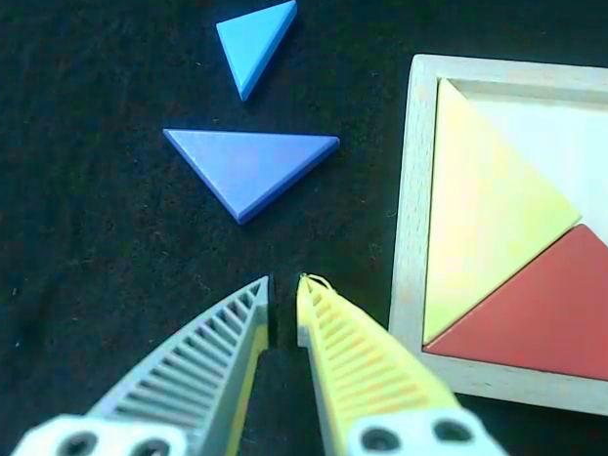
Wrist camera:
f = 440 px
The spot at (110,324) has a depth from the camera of six inches.
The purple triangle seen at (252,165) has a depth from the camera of six inches.
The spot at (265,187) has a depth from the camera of six inches.
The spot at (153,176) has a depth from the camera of seven inches.
